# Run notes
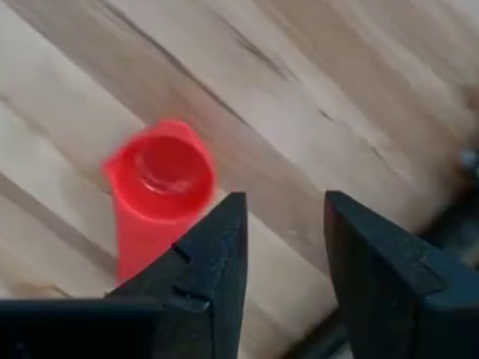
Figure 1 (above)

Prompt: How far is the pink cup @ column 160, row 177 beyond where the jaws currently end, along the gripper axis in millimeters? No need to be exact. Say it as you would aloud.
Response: one hundred forty-three millimetres

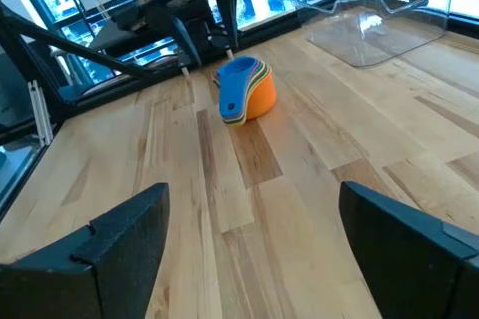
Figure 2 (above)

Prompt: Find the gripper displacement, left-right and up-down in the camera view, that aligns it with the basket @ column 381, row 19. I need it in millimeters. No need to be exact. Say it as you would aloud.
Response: right two hundred seven millimetres and up fifty-six millimetres

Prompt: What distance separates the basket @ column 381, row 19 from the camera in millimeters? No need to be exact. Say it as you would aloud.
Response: four hundred fifty-six millimetres

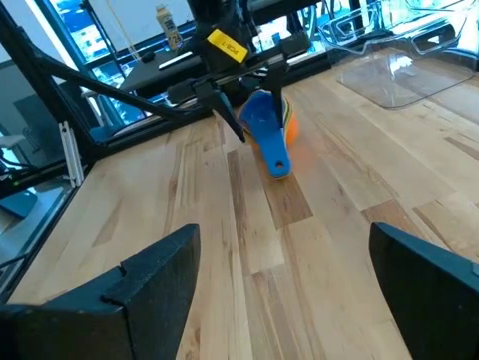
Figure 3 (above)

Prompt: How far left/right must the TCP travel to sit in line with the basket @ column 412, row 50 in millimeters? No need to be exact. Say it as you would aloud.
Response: right two hundred three millimetres

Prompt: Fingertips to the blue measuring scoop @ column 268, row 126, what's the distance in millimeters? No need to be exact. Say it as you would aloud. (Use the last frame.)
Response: three hundred twelve millimetres

